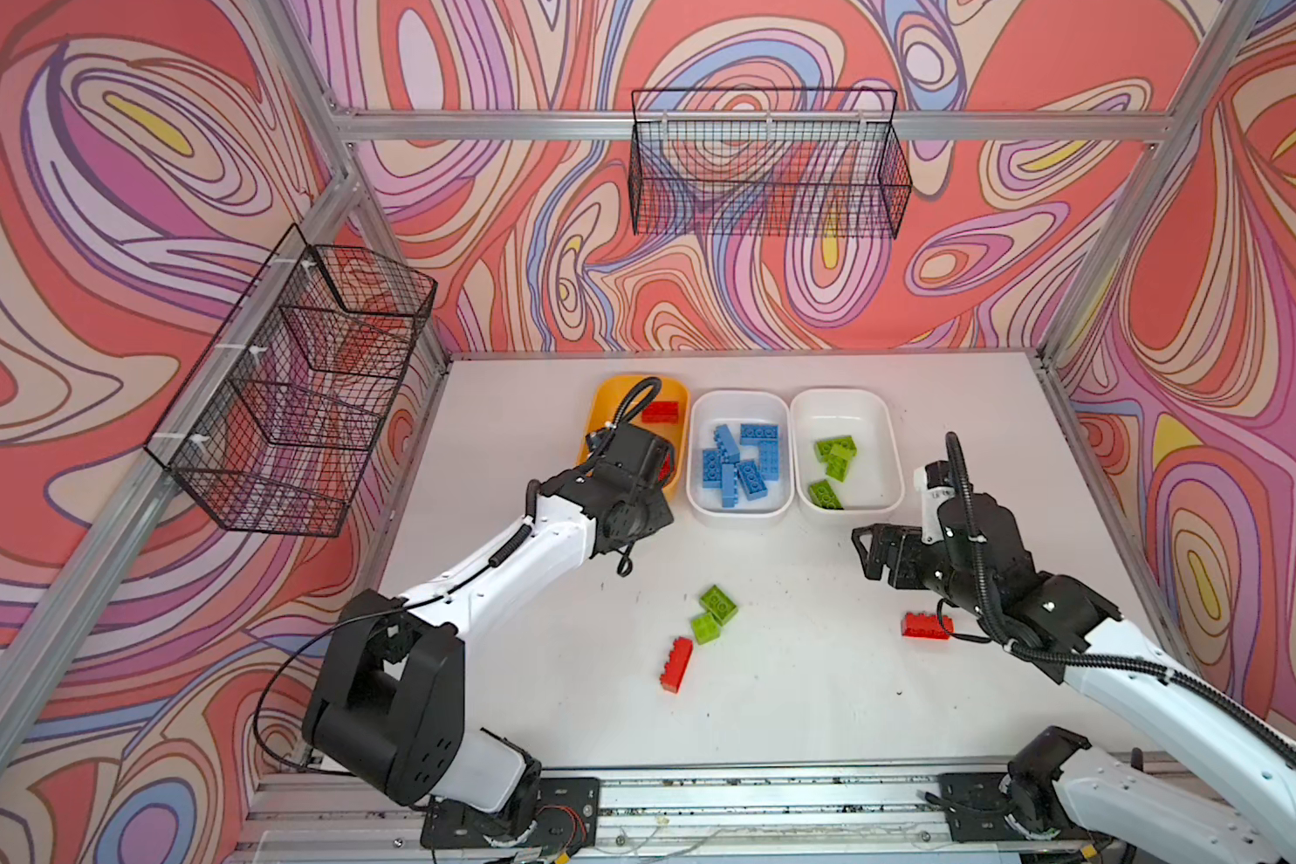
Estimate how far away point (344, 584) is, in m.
0.965
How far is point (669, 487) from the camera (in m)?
0.975
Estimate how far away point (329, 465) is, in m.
0.775
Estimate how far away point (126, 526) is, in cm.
57.2
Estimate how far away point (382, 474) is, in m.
1.076
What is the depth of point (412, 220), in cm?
105.3
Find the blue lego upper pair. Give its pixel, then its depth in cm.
(727, 443), 107.8 cm
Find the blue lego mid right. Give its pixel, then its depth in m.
(749, 434), 1.088 m
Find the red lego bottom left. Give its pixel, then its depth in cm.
(676, 661), 83.8 cm
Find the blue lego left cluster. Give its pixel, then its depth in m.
(711, 462), 1.050 m
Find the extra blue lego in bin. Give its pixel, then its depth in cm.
(771, 452), 107.8 cm
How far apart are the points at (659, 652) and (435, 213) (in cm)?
78.1
